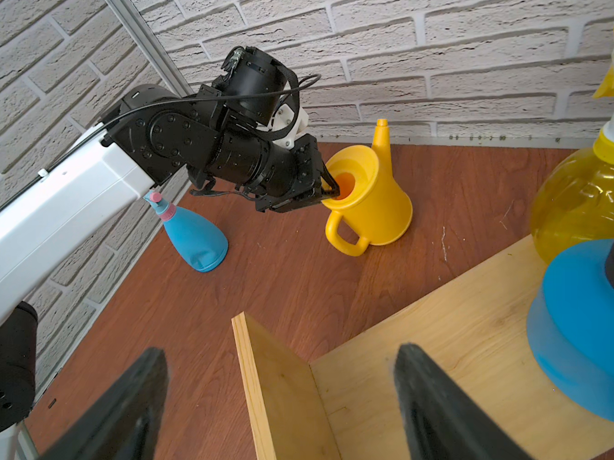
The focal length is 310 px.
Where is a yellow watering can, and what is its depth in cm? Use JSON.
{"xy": [372, 204], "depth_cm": 41.8}
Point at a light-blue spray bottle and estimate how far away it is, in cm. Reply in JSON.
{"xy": [192, 233], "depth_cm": 55.4}
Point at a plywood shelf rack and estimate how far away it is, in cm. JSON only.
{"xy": [453, 346], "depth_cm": 30.4}
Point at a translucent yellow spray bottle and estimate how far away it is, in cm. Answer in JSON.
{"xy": [587, 200], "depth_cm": 24.4}
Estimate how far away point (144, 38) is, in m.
0.74
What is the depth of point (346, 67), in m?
0.58
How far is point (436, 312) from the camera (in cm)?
32.9
